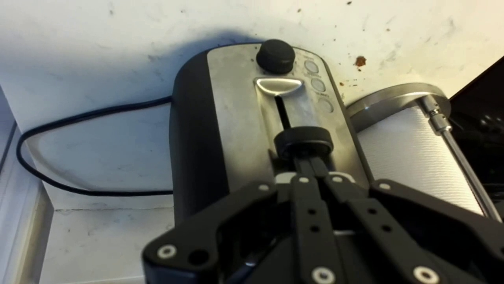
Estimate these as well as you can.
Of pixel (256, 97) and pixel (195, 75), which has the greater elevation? pixel (256, 97)
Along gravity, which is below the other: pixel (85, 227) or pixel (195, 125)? pixel (85, 227)
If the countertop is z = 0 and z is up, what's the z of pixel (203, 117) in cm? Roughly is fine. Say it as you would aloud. eight centimetres
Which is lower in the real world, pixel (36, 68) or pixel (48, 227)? pixel (36, 68)
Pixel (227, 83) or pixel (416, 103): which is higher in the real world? pixel (227, 83)
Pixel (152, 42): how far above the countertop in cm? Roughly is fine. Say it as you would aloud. zero centimetres
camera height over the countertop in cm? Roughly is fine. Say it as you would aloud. twenty-one centimetres
